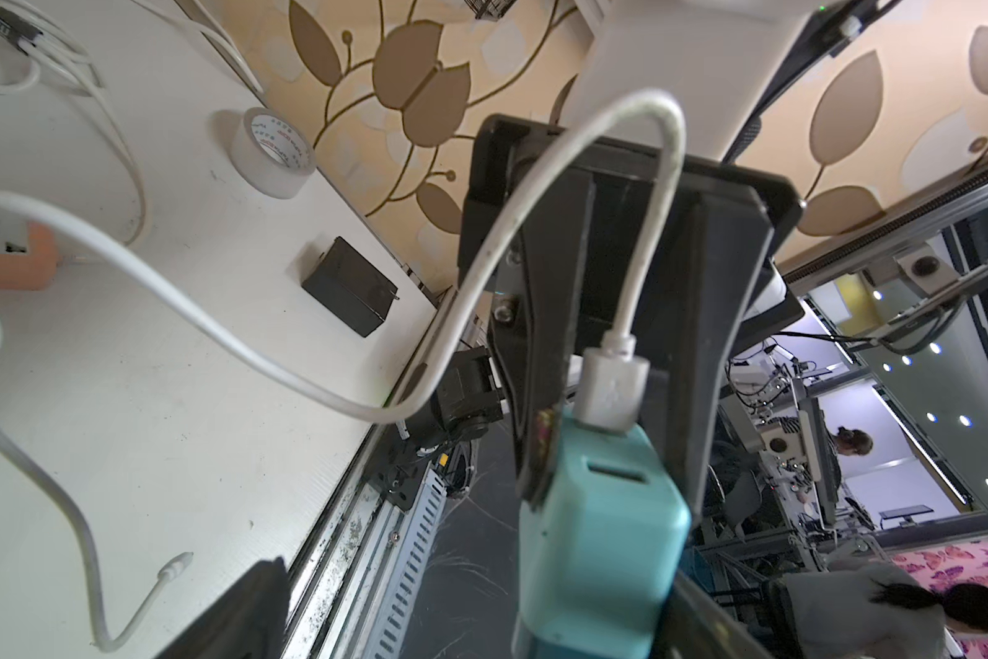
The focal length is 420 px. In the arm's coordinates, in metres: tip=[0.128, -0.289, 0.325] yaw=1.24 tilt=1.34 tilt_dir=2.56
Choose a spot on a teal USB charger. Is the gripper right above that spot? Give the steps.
Teal USB charger: at (597, 557)
Spot straight below the gripper: (463, 581)
Gap right in the image ≈ 0.003 m
Gap up in the image ≈ -0.002 m
Image right, in the arm's axes = (cos(yaw), sin(yaw)) = (cos(1.24), sin(1.24)) = (0.325, 0.946)
Image up, in the arm's axes = (-sin(yaw), cos(yaw)) = (-0.946, 0.325)
Move = gap right * image right + gap up * image up = 0.003 * (0.325, 0.946) + (-0.002) * (-0.946, 0.325) = (0.003, 0.002) m
Goal = tip + move = (0.128, -0.289) + (0.003, 0.002) = (0.131, -0.287) m
Length of the move = sqrt(0.003^2 + 0.002^2) = 0.004 m
Lined up (within 0.02 m)? 0.004 < 0.02, so yes
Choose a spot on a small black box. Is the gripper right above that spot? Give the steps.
Small black box: at (349, 285)
Spot straight below the gripper: (463, 581)
Gap right in the image ≈ 0.058 m, ignoring height (the point only appears left of the landing spot because of the viewpoint)
Gap up in the image ≈ 0.368 m
Image right, in the arm's axes = (cos(yaw), sin(yaw)) = (cos(1.24), sin(1.24)) = (0.325, 0.946)
Image up, in the arm's axes = (-sin(yaw), cos(yaw)) = (-0.946, 0.325)
Move = gap right * image right + gap up * image up = 0.058 * (0.325, 0.946) + 0.368 * (-0.946, 0.325) = (-0.329, 0.174) m
Goal = tip + move = (0.128, -0.289) + (-0.329, 0.174) = (-0.201, -0.115) m
Length of the move = sqrt((-0.329)^2 + 0.174^2) = 0.372 m
Lined up (within 0.02 m)? 0.372 >= 0.02, so no
